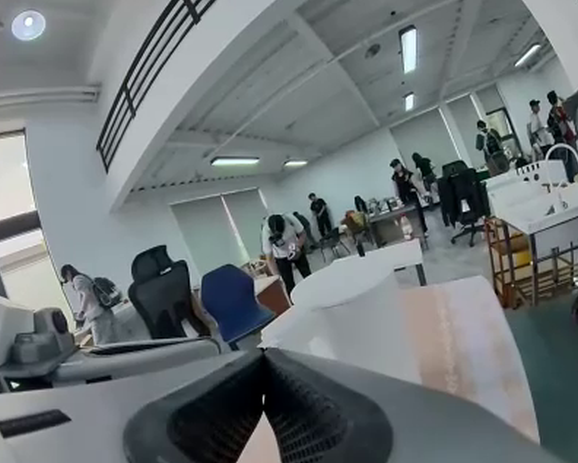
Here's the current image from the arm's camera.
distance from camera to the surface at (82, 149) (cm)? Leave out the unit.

280.7

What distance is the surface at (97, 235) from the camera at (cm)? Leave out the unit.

286.0

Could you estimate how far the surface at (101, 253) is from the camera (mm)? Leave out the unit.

2868

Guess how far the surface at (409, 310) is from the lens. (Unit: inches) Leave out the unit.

21.4

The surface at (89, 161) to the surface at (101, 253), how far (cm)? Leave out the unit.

168.1

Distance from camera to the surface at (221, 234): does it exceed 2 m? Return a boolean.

true

